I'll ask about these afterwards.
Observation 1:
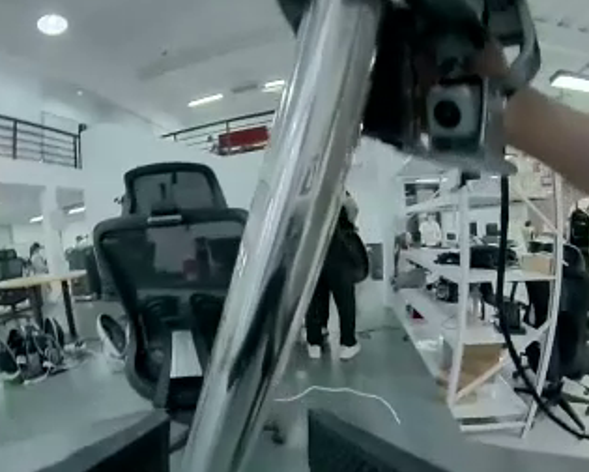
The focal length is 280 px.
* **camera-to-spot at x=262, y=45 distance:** 22 ft
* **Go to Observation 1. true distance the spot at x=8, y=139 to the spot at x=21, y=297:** 11 ft
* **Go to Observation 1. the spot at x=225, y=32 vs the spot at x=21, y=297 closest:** The spot at x=21, y=297
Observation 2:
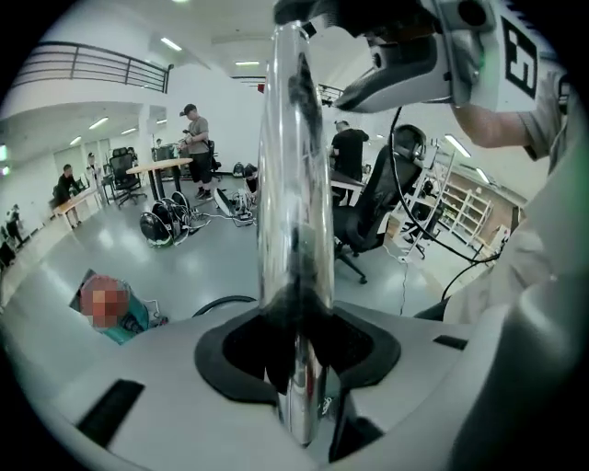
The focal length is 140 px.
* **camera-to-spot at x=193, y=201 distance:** 7 ft
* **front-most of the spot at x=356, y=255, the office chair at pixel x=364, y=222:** The office chair at pixel x=364, y=222
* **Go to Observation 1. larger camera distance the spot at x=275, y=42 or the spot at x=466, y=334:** The spot at x=275, y=42
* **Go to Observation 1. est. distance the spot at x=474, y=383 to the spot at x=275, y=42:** 26 ft
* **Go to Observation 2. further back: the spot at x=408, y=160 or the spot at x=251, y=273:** The spot at x=251, y=273
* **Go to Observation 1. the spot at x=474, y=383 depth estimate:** 5 ft
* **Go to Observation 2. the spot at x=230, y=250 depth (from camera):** 4 ft
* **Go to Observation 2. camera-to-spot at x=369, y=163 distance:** 10 ft
